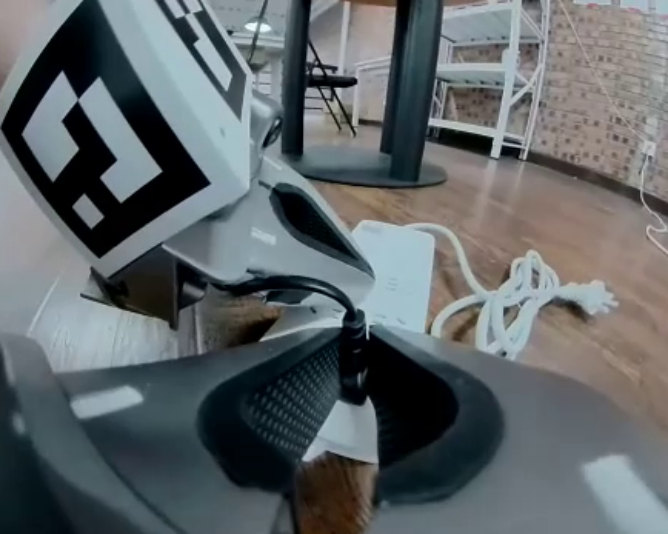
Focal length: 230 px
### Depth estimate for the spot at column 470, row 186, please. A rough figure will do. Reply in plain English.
50 cm.

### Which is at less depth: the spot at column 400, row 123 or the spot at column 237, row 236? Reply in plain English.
It's the spot at column 237, row 236.

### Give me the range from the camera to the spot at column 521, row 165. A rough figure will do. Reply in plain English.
I'd estimate 99 cm.

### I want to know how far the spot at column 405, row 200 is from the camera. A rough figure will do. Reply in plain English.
Approximately 40 cm.

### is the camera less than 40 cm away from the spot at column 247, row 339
yes

